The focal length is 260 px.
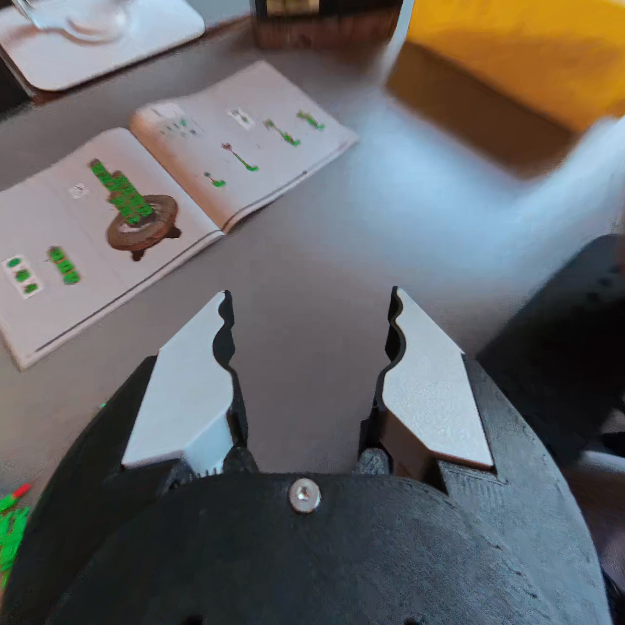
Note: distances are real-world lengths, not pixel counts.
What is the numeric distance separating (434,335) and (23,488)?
287mm

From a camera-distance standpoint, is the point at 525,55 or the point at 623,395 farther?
the point at 525,55

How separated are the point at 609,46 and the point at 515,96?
0.09 meters

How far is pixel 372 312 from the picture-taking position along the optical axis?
24.2 cm

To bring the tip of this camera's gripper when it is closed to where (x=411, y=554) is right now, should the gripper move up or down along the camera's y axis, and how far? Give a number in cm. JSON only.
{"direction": "down", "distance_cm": 5.4}

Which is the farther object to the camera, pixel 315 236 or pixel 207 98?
pixel 207 98

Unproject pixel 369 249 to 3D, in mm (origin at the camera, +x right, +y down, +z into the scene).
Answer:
(58, -63, 262)

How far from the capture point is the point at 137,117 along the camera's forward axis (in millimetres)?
282

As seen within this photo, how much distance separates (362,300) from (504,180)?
229 mm

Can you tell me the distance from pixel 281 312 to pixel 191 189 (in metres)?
0.16

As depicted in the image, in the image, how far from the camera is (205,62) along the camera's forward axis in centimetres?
33.2

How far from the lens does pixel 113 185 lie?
26.4 cm

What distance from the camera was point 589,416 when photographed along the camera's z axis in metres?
0.20

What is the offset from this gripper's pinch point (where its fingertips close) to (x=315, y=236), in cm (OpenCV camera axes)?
(0.3, -6.2, 11.1)

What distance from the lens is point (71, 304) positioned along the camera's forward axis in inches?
8.98

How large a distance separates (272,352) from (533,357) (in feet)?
0.70

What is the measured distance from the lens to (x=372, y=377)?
22.3 cm

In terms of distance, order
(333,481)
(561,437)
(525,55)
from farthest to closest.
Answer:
1. (525,55)
2. (561,437)
3. (333,481)

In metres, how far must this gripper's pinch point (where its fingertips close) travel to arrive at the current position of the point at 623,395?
0.27

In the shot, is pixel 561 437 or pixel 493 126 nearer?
pixel 561 437

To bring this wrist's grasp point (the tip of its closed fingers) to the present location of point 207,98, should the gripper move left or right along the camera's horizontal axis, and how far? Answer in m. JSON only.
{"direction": "left", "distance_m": 0.125}

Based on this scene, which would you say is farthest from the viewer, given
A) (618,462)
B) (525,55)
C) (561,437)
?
(525,55)

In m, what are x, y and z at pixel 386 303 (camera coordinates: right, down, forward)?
(0.070, -0.009, 0.246)

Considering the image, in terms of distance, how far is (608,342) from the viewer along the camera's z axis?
220mm

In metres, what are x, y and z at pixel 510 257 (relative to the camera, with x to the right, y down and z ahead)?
(0.202, -0.056, 0.268)

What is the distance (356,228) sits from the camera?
269mm

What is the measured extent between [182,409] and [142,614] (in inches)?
1.52
